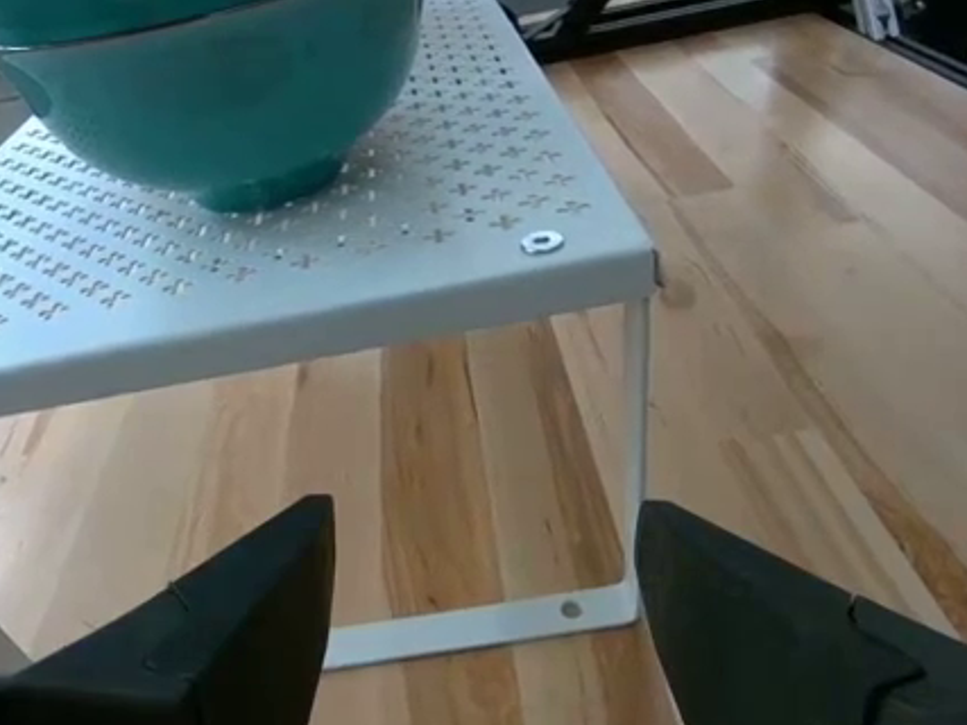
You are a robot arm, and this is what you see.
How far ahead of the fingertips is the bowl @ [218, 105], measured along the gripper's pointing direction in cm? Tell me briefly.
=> About 7.3 centimetres, forward only.
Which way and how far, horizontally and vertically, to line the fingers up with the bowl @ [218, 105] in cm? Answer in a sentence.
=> The move is 5.7 centimetres to the left and 6.3 centimetres up.
